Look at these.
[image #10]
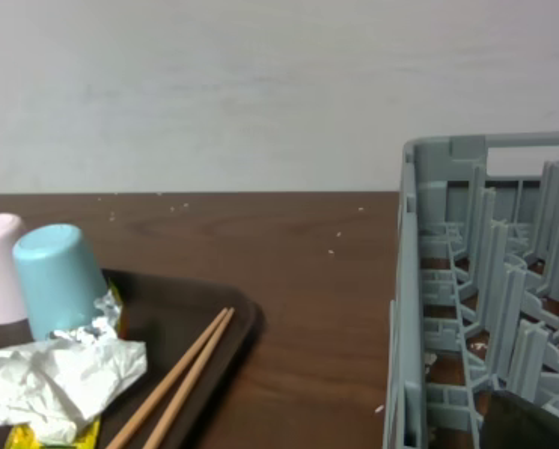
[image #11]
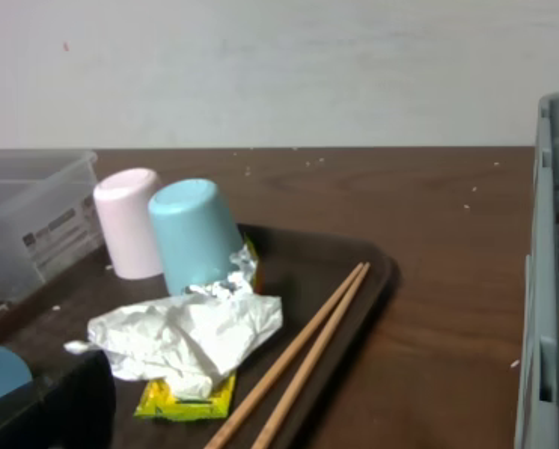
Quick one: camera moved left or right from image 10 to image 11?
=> left
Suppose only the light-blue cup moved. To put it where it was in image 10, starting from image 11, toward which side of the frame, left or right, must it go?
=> left
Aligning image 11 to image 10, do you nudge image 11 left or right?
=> left
